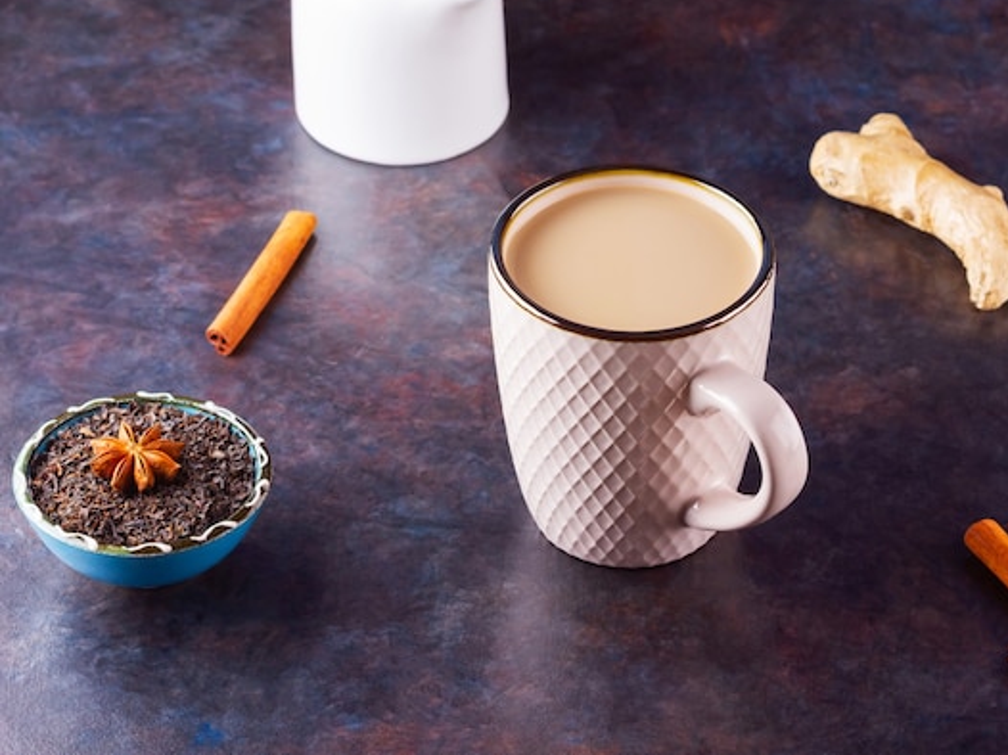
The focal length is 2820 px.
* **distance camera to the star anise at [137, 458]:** 86 centimeters.
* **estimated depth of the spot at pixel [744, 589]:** 89 centimeters.
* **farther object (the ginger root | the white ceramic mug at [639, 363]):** The ginger root.
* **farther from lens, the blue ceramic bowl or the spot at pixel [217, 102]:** The spot at pixel [217, 102].
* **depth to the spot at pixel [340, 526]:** 90 centimeters.
